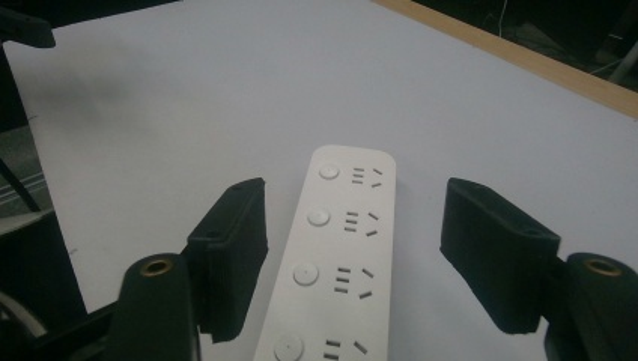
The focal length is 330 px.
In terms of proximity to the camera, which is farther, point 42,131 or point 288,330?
point 42,131

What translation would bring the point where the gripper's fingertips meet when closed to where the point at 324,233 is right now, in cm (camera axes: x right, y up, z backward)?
(-0.5, -2.9, -10.2)

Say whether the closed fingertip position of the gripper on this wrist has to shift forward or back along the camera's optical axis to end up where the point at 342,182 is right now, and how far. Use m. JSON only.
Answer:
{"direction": "forward", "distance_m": 0.131}

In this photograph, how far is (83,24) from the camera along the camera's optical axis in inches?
19.15

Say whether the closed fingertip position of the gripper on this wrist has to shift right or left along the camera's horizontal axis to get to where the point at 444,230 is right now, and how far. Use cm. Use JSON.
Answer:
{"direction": "right", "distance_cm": 3.0}

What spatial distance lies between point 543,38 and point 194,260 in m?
1.807

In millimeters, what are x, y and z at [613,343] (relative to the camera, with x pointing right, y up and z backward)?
(43, -24, -48)

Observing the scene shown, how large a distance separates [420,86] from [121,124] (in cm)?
33.4

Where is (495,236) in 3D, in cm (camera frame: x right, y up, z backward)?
(4.2, -1.3, -7.7)

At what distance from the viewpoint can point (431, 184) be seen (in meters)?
0.286

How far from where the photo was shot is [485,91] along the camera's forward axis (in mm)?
384

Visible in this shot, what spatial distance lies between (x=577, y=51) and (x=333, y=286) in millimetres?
1616

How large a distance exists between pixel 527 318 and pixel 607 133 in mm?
373

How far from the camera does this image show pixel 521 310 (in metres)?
0.072

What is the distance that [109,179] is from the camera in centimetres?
28.5

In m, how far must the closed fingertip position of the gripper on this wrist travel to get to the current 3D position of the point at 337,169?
0.139

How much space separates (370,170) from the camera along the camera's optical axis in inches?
9.89

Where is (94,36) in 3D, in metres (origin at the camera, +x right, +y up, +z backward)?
(-0.320, 0.205, -0.463)

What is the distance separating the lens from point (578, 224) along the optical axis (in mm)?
260

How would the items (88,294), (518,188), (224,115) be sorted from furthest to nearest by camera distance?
(224,115) → (518,188) → (88,294)

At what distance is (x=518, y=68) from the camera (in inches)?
16.51

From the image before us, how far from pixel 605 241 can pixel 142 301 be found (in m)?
0.319

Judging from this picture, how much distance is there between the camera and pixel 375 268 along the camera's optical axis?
19.8cm

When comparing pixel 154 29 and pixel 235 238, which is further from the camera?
pixel 154 29

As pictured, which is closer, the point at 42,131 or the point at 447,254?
the point at 447,254

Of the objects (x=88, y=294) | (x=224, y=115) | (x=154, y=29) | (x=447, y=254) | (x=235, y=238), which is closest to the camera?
(x=235, y=238)

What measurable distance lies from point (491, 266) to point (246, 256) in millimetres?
59
